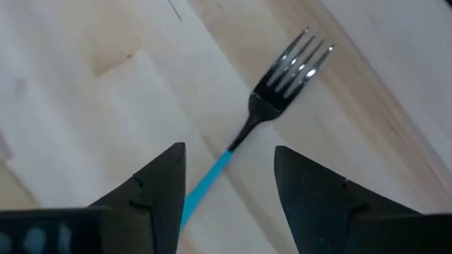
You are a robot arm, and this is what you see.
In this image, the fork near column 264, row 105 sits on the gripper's right.
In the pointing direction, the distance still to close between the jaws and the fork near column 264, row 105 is 3.2 inches.
